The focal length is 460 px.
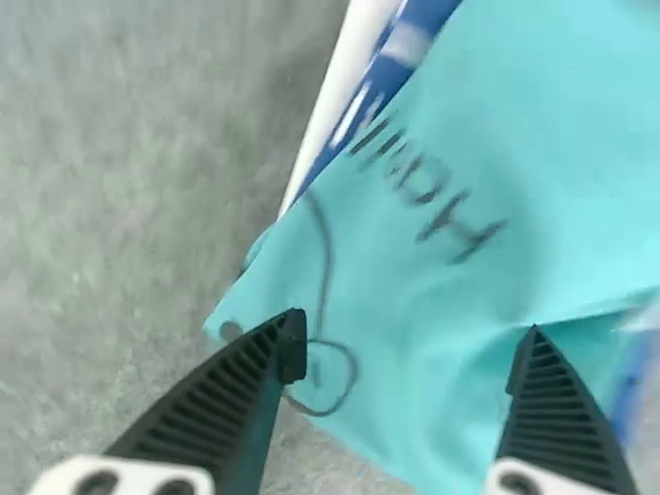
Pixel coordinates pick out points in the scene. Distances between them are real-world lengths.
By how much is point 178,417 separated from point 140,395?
0.430 feet

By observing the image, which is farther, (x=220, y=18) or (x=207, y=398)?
(x=220, y=18)

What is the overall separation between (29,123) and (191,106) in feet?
0.207

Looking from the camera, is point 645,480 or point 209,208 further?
point 645,480

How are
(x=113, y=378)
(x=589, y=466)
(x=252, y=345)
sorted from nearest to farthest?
(x=589, y=466), (x=252, y=345), (x=113, y=378)

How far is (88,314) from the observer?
0.641 ft

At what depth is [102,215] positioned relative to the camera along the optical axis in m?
0.189

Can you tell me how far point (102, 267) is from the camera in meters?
0.193

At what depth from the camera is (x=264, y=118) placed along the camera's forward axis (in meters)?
0.187

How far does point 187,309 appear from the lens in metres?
0.198

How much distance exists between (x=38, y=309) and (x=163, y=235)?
61 mm

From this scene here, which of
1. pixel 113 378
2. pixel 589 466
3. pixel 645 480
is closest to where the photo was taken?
pixel 589 466

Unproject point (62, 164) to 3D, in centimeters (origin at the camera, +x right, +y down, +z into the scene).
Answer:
(-11.0, -3.3, 18.5)

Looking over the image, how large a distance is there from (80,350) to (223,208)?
0.085 metres

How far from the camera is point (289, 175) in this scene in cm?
19.2

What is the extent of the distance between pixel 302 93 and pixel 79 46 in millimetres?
86

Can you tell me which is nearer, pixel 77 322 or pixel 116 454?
pixel 116 454

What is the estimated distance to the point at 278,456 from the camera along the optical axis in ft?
0.690

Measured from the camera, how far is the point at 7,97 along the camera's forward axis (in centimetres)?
18.0

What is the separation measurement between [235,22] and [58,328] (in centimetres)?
14.4

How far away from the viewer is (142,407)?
20.3 cm

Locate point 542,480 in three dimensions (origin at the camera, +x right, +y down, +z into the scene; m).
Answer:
(0.032, 0.036, 0.073)

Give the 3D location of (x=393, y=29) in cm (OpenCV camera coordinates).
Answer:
(1.9, -7.6, 16.2)
